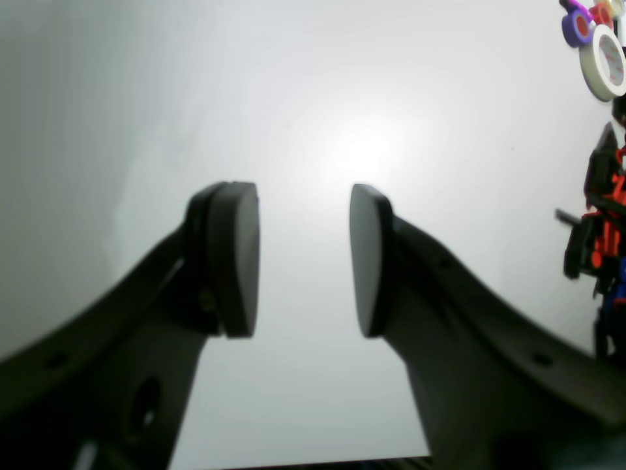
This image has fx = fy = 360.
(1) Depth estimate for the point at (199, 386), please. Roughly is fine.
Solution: 0.25 m
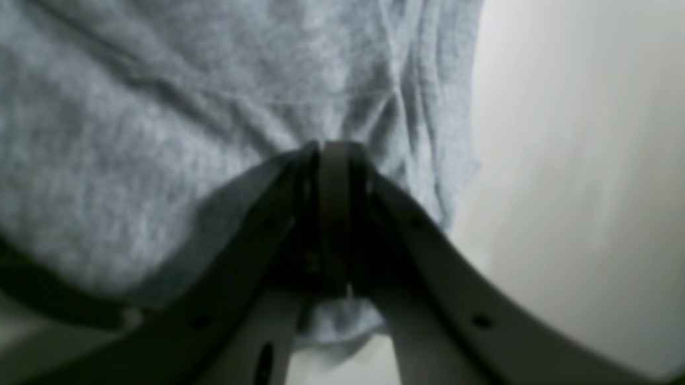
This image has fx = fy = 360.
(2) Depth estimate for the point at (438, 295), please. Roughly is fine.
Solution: 0.06 m
